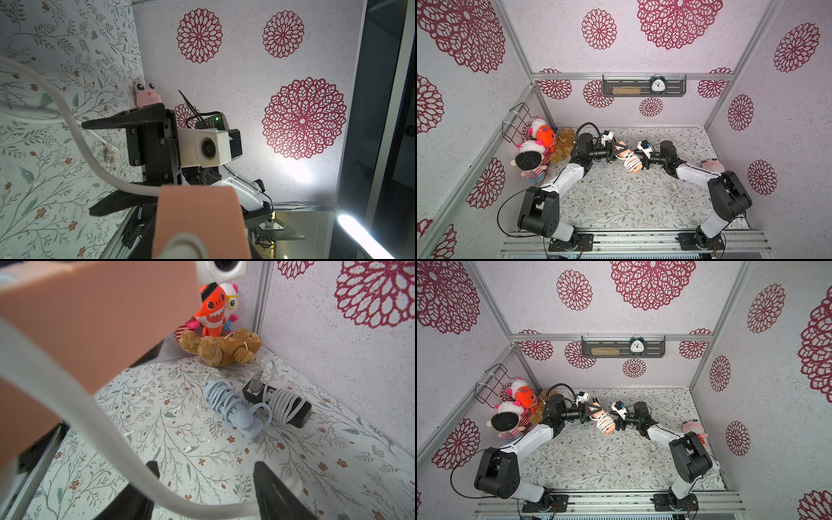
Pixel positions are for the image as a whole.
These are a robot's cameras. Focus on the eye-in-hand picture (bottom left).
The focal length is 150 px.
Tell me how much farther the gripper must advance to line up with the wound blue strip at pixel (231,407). 22.3 cm
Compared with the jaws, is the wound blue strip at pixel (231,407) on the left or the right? right
